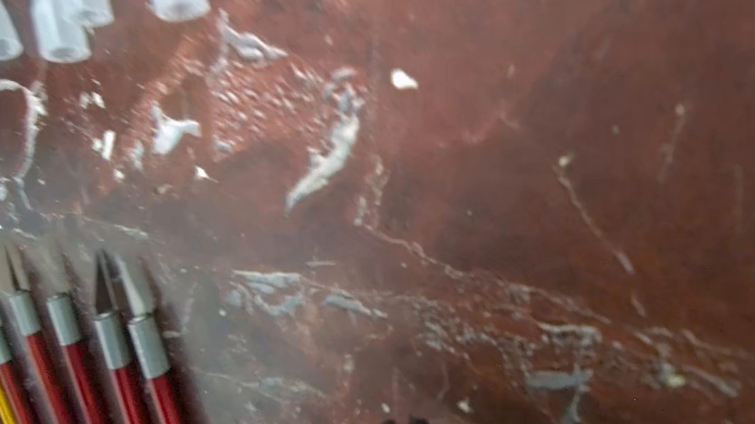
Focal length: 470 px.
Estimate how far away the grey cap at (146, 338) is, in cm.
16.2
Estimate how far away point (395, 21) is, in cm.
9.2
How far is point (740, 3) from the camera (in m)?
0.063
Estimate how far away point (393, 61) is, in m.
0.094
